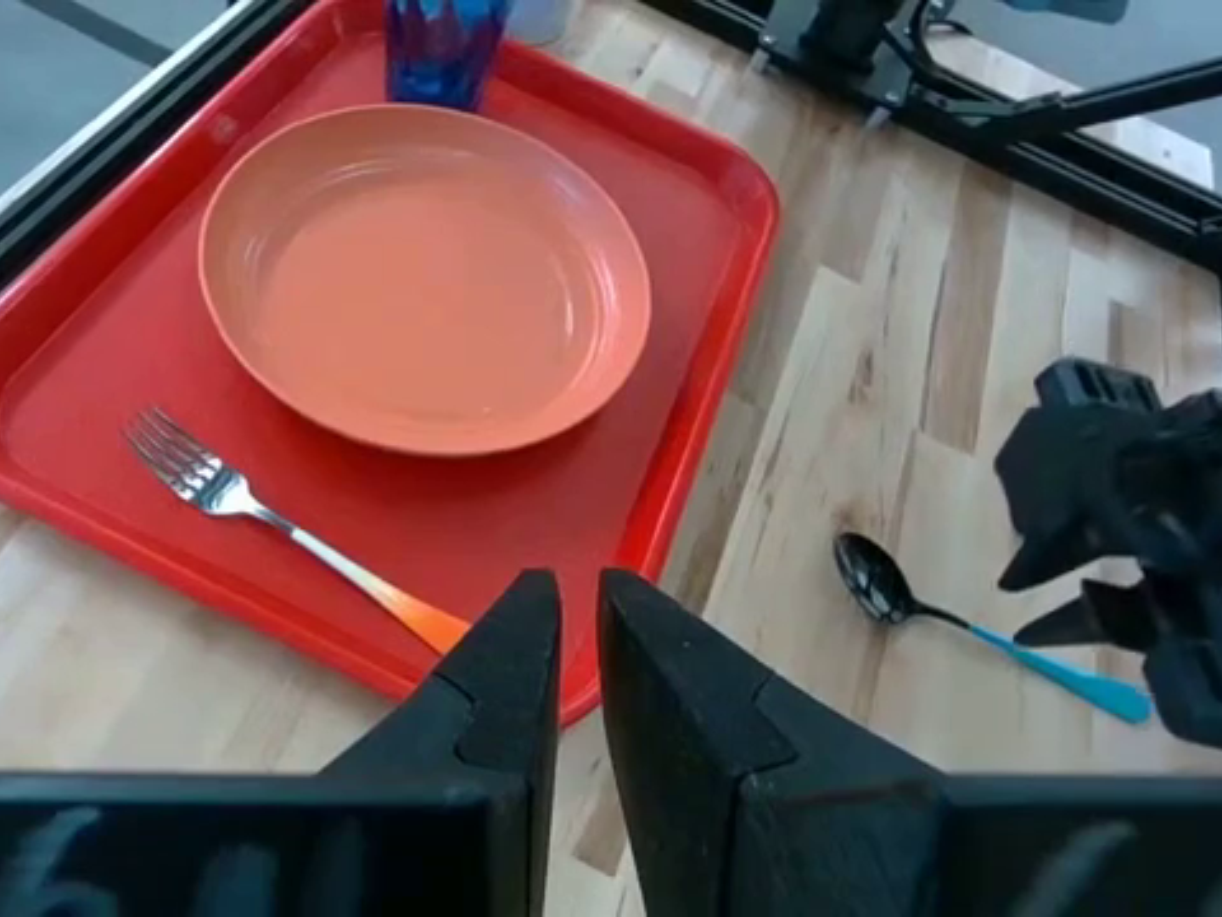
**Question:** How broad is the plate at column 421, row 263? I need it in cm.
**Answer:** 24.6 cm

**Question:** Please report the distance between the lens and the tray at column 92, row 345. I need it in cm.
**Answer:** 42.9 cm

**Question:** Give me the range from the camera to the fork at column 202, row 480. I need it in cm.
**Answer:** 40.2 cm

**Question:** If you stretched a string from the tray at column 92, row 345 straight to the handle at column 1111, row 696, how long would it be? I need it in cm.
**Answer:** 58.6 cm

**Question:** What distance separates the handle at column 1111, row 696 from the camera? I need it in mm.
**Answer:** 454 mm

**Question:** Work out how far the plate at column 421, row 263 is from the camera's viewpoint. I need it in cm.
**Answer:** 49.3 cm

